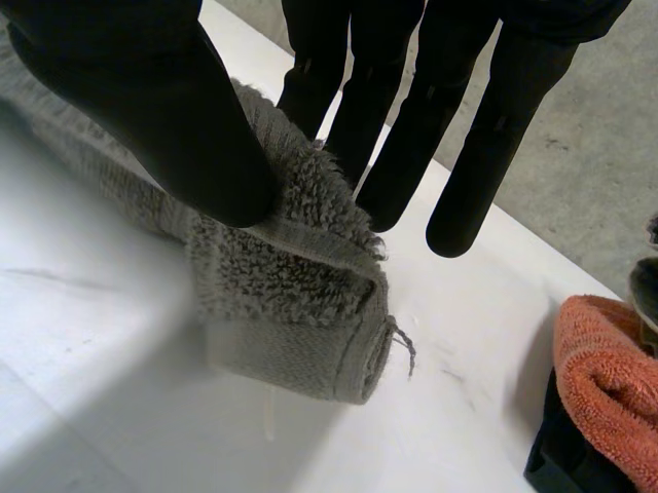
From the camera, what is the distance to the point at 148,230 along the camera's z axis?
7.65 inches

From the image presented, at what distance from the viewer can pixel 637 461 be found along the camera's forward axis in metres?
0.200

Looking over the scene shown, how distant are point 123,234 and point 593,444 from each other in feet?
0.858

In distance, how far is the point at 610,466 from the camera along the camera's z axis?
21.3 centimetres

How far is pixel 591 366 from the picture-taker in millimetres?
220

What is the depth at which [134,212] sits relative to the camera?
0.623 feet

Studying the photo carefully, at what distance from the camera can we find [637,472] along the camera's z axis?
200 millimetres

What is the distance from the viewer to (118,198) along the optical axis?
0.621ft

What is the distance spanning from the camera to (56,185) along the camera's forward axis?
0.188 metres

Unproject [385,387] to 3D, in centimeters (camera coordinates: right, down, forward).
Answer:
(3.2, 7.7, 21.6)

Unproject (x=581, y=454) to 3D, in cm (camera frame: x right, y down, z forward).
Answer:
(14.3, 11.8, 22.3)

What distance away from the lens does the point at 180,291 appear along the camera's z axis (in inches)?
7.32

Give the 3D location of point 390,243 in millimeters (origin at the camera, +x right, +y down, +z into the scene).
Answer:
(50, 1, 315)
